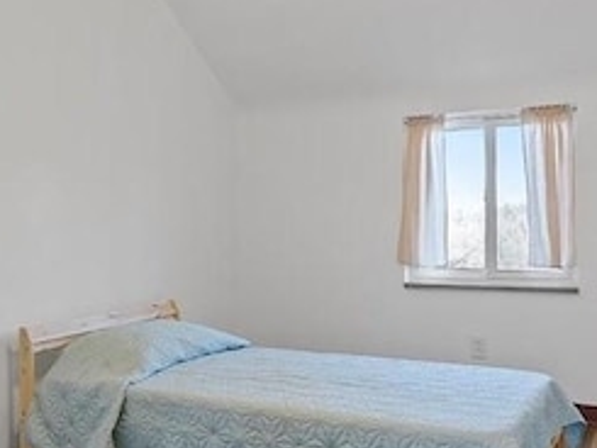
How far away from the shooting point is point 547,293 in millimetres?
4440

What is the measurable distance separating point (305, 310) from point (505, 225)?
58.8 inches

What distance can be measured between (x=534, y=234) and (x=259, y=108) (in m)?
2.10

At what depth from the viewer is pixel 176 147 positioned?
183 inches

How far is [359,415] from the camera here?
2729mm

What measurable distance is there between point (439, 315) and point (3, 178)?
2783 mm

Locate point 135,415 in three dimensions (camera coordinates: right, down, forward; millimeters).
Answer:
(-698, 811, 3051)

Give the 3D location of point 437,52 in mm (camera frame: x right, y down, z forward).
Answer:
(828, -1036, 4395)

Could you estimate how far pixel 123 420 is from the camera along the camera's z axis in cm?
307

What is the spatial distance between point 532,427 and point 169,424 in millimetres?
1430

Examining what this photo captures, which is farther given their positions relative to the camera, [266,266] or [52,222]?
[266,266]

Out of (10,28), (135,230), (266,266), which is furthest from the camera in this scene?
(266,266)

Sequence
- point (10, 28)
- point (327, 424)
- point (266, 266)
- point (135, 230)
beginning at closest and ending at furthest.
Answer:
point (327, 424)
point (10, 28)
point (135, 230)
point (266, 266)

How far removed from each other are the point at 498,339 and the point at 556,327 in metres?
0.35

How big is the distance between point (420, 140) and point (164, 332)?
2.12m

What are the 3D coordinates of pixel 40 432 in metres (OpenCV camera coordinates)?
(-1.18, 0.95, 3.26)

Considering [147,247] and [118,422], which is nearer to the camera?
[118,422]

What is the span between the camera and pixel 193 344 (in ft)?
11.9

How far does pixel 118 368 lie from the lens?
322 centimetres

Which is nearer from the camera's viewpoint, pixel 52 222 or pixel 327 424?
pixel 327 424

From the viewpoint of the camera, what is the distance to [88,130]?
388 cm

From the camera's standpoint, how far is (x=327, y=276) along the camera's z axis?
5082mm

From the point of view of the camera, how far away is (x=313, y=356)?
12.1ft
